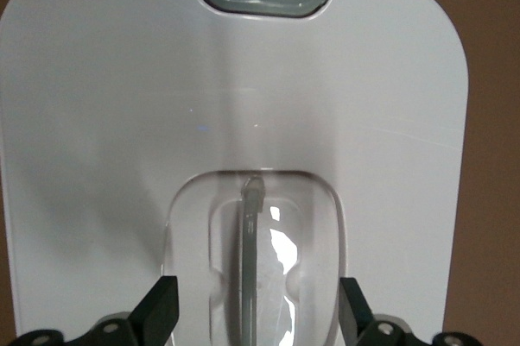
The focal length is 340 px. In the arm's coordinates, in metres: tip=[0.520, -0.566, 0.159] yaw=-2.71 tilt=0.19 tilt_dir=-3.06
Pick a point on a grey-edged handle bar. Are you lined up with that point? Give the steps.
Grey-edged handle bar: at (251, 240)
Going straight down, the gripper lands at: (255, 289)
Offset right in the picture ≈ 0.000 m
Offset up in the picture ≈ 0.028 m
Picture right, in the arm's axes = (cos(yaw), sin(yaw)) = (cos(-2.71), sin(-2.71)) = (-0.908, -0.418)
Picture up, in the arm's axes = (-sin(yaw), cos(yaw)) = (0.418, -0.908)
Move = offset right × picture right + offset up × picture up = 0.000 × (-0.908, -0.418) + 0.028 × (0.418, -0.908) = (0.012, -0.025) m
Goal = tip + move = (0.520, -0.566) + (0.012, -0.025) = (0.532, -0.591) m
Distance to move = √(0.012² + (-0.025)²) = 0.028 m
Lined up (within 0.02 m)? 0.028 ≥ 0.02, so no
